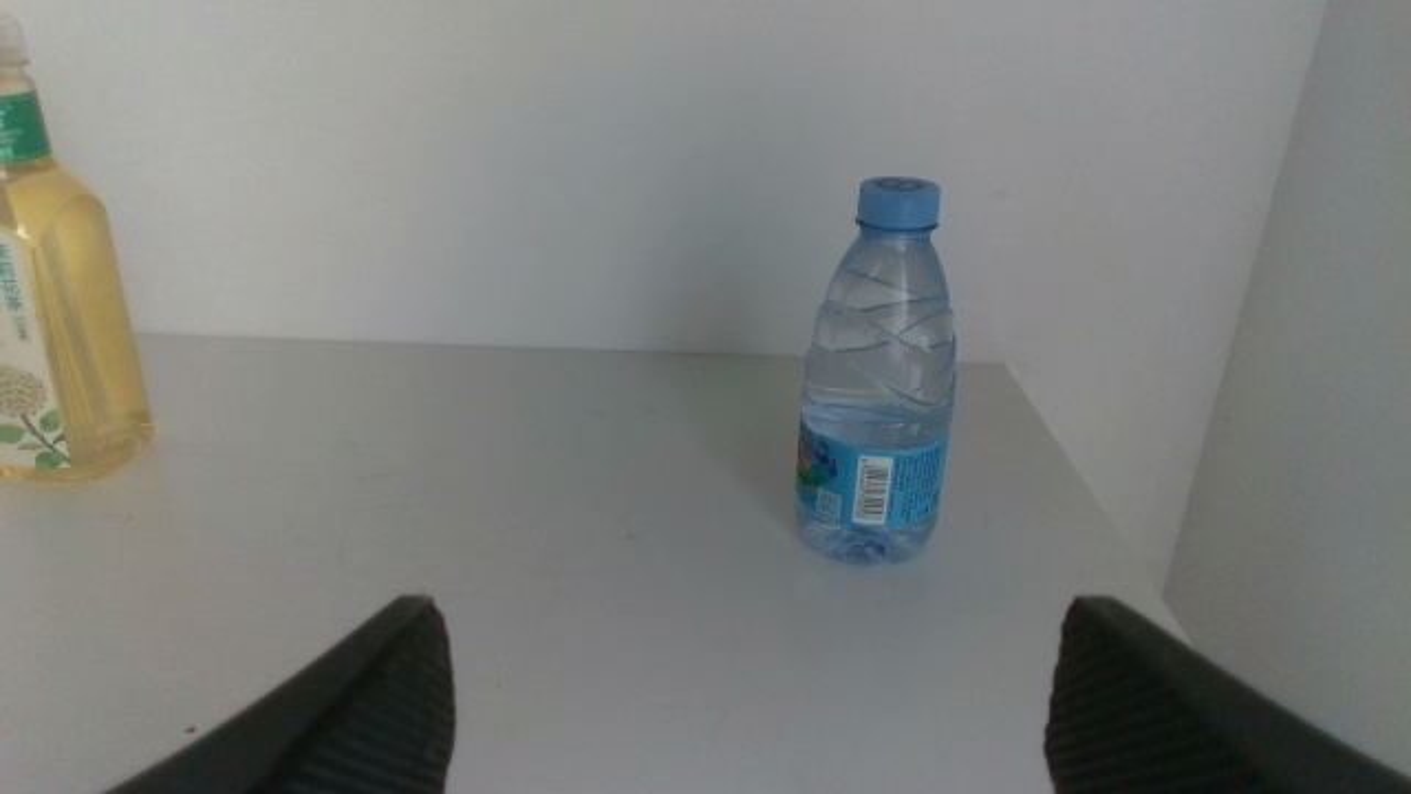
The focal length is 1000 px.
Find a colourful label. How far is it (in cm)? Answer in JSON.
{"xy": [869, 488], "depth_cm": 42.6}
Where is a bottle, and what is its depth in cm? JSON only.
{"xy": [878, 371], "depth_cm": 40.9}
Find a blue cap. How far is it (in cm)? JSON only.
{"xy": [898, 199], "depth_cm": 38.4}
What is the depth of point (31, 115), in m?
0.43
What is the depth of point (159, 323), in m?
0.65
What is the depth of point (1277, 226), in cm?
60.8
